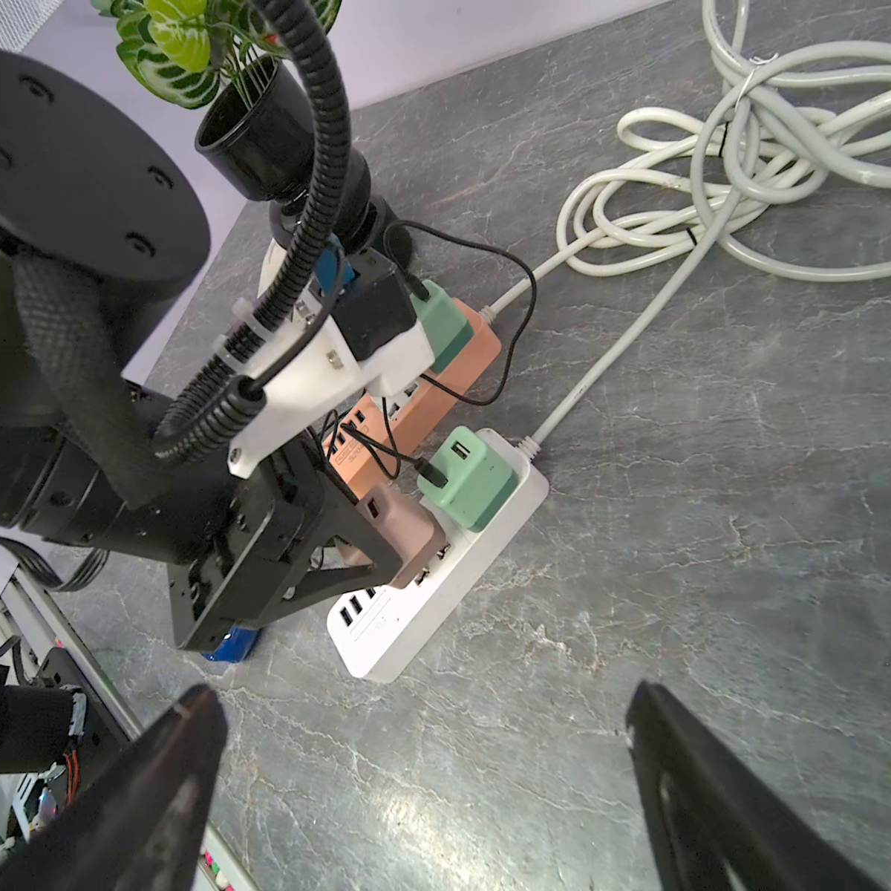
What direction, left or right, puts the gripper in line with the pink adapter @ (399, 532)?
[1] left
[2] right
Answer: [1] left
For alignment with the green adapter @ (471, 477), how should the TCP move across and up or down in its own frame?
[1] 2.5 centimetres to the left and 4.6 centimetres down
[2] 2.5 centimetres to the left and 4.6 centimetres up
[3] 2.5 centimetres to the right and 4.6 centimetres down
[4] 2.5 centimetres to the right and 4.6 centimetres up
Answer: [3] 2.5 centimetres to the right and 4.6 centimetres down
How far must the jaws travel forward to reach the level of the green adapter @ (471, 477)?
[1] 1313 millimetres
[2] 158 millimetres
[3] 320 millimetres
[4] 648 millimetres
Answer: [2] 158 millimetres
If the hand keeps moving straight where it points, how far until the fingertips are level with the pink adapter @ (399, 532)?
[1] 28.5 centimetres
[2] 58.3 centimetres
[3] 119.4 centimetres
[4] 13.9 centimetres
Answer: [4] 13.9 centimetres
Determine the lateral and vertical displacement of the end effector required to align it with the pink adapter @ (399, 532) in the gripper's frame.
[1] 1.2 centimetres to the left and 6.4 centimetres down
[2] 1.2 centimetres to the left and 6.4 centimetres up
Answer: [1] 1.2 centimetres to the left and 6.4 centimetres down
